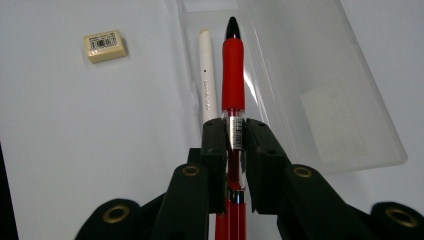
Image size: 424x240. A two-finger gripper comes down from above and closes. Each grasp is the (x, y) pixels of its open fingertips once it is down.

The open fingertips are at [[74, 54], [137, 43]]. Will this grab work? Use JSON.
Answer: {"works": true}

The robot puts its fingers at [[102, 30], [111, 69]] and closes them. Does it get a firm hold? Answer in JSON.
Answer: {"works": true}

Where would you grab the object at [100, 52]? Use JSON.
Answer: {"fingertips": [[102, 30], [111, 69]]}

